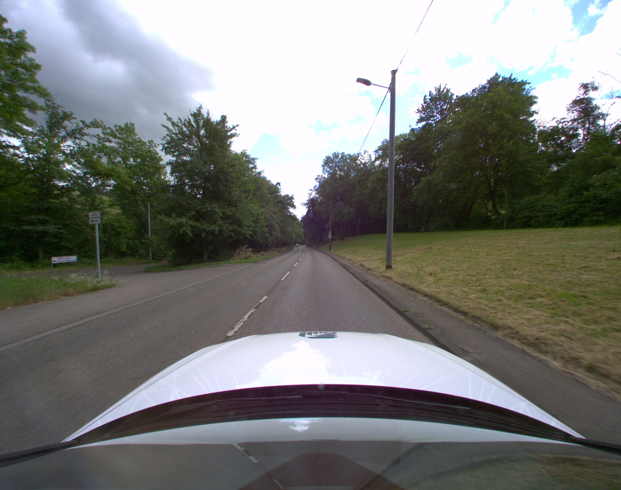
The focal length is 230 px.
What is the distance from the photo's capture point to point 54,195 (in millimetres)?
25339

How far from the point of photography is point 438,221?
3706cm

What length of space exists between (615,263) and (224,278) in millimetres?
12758

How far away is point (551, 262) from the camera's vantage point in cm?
693

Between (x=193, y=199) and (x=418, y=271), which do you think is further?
(x=193, y=199)

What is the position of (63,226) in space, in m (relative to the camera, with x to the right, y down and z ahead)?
(-28.53, -1.92, 26.39)

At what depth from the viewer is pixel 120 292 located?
7779 millimetres

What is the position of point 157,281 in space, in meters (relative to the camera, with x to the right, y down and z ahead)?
(-7.02, 1.65, 10.32)

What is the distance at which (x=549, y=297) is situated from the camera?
15.2 feet

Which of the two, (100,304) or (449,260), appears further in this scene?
(449,260)

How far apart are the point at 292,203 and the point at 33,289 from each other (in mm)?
71000

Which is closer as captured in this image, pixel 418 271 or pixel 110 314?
pixel 110 314

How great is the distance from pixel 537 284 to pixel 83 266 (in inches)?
1406

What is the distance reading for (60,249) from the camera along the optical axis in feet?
85.5

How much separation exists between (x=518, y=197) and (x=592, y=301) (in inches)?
950

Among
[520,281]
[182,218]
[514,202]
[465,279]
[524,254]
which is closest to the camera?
[520,281]

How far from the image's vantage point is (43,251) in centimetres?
2476

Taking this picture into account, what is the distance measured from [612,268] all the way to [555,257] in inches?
85.6

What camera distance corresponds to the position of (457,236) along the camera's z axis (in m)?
18.8

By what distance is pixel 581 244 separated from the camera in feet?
28.0

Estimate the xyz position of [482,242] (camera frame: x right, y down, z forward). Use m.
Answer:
(10.04, -0.10, 13.94)

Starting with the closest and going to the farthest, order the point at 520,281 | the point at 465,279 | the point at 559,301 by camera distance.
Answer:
the point at 559,301
the point at 520,281
the point at 465,279

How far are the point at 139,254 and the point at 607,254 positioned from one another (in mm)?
42008
